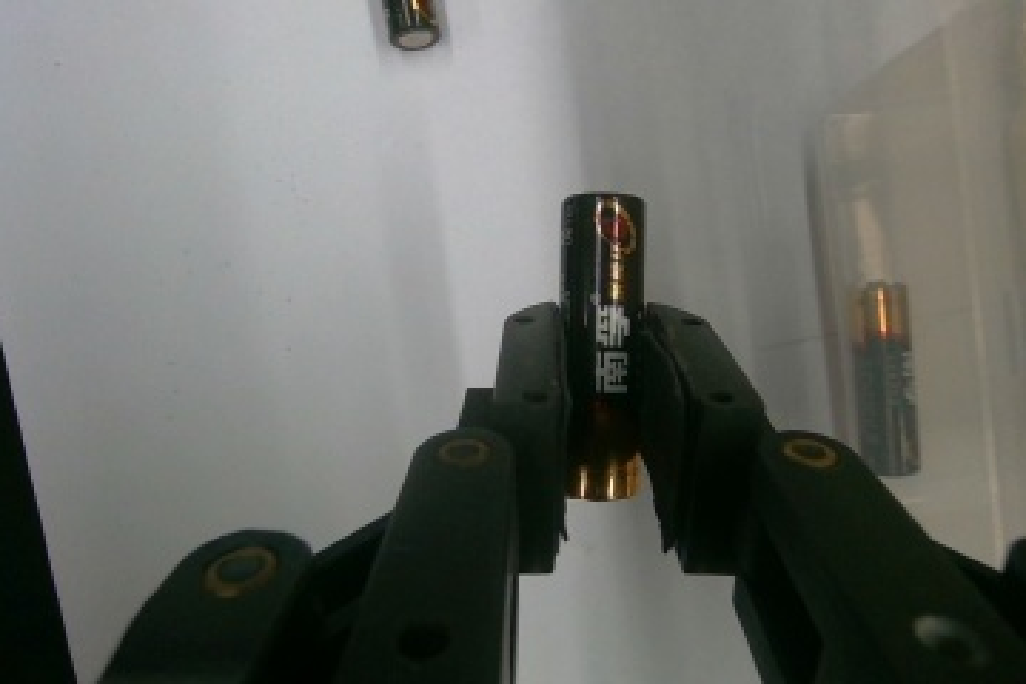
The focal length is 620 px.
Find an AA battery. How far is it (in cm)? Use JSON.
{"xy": [599, 215], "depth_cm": 8.8}
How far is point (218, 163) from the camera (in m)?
0.171
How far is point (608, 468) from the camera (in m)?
0.091
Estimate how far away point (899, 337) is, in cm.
15.8
